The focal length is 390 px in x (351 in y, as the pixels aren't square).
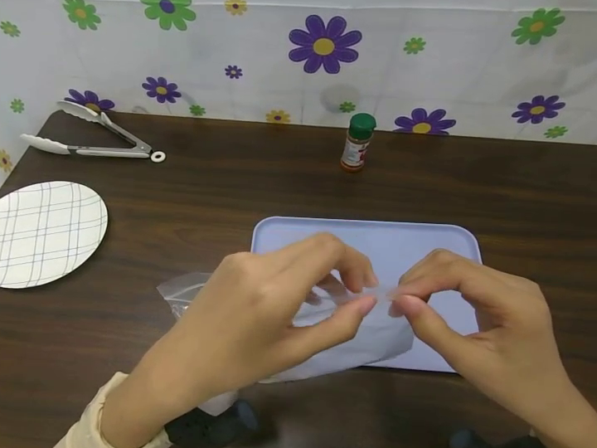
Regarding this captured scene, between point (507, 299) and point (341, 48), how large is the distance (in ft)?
1.54

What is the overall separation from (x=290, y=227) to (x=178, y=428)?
0.32m

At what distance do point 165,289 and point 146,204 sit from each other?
34.7cm

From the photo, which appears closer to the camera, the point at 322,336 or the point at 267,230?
the point at 322,336

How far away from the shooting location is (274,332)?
0.18 meters

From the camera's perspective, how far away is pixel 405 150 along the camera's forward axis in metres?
0.68

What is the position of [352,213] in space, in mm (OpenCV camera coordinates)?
(81, -17, 588)

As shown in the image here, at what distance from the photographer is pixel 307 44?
1.784 ft

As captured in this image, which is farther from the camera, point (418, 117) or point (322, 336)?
point (418, 117)

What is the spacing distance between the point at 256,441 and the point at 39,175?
21.85 inches

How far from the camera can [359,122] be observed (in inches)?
21.89

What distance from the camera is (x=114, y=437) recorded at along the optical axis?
21.6 centimetres

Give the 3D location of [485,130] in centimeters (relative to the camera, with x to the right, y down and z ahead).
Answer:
(30.8, -17.1, 67.4)

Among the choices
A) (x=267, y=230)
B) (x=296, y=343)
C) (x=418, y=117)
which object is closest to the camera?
(x=296, y=343)

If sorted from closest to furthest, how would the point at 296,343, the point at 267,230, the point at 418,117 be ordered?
the point at 296,343 < the point at 267,230 < the point at 418,117

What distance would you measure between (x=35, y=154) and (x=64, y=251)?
242 millimetres

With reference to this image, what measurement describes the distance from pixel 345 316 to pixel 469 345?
69 millimetres

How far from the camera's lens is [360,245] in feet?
1.64

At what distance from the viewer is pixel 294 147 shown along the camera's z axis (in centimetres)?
67.7

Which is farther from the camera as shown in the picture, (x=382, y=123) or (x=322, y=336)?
(x=382, y=123)

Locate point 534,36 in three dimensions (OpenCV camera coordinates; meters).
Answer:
(0.293, -0.259, 0.520)

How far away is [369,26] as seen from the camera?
0.52 m

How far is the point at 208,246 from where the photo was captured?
54.0 centimetres
